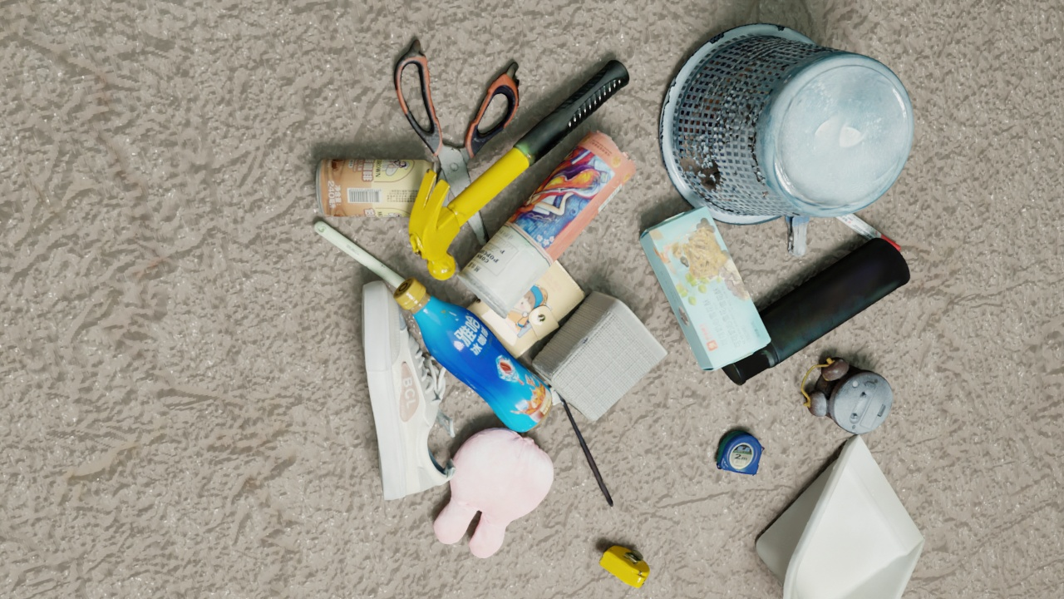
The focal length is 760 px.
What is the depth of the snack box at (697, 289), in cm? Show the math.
Edge pixels: (670, 217), (739, 360)
Real size parallel to the image plane ≈ 18.0 cm
Size in the image = √((739 − 670)² + (360 − 217)²) = 159 px
Distance from the camera = focal length × real size ÷ size in the image = 760 × 18.0 ÷ 159 = 86.0 cm
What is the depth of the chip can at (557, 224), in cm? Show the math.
Edge pixels: (617, 146), (477, 298)
Real size parallel to the image plane ≈ 22.0 cm
Size in the image = √((617 − 477)² + (298 − 146)²) = 207 px
Distance from the camera = focal length × real size ÷ size in the image = 760 × 22.0 ÷ 207 = 80.8 cm
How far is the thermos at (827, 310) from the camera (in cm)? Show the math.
Edge pixels: (722, 368), (901, 254)
Real size parallel to the image plane ≈ 25.5 cm
Size in the image = √((901 − 722)² + (368 − 254)²) = 212 px
Distance from the camera = focal length × real size ÷ size in the image = 760 × 25.5 ÷ 212 = 91.4 cm
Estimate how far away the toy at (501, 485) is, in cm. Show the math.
Edge pixels: (518, 433), (471, 553)
Real size parallel to the image plane ≈ 15.0 cm
Size in the image = √((518 − 471)² + (553 − 433)²) = 129 px
Distance from the camera = focal length × real size ÷ size in the image = 760 × 15.0 ÷ 129 = 88.4 cm
